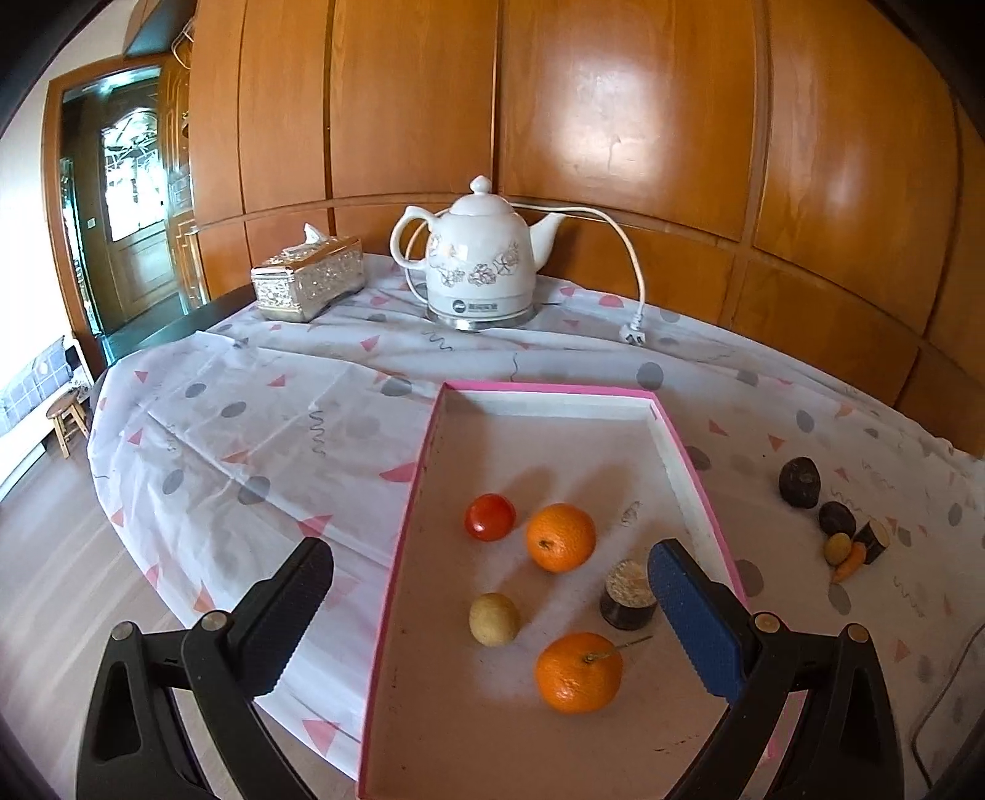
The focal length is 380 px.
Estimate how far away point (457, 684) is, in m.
0.16
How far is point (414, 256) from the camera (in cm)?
61.2
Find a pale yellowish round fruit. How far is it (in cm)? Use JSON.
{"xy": [494, 619], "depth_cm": 16.6}
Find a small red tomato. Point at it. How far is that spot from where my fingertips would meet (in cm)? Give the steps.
Where the fingertips would meet: at (489, 527), depth ≈ 13.1 cm
Small red tomato: at (490, 517), depth ≈ 21.6 cm
Forward = object depth - fingertip depth = 21.6 - 13.1 = 8.5 cm
Right of the fingertips ≈ 0.1 cm
Down from the fingertips ≈ 1.7 cm
Straight-line distance = √(forward² + right² + down²) = √(8.5² + 0.1² + 1.7²) = 8.7 cm
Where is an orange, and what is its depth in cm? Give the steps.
Position in the image: (560, 537)
Opposite edges: (526, 543), (596, 532)
Size in pixels = √((596 - 526)² + (543 - 532)²) = 71 px
Real size ≈ 3.8 cm
Depth = focal length × real size / size in pixels = 380 × 3.8 / 71 = 20.3 cm
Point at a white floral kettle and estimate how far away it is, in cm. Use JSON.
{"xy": [477, 264], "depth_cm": 42.4}
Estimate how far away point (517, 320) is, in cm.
48.9
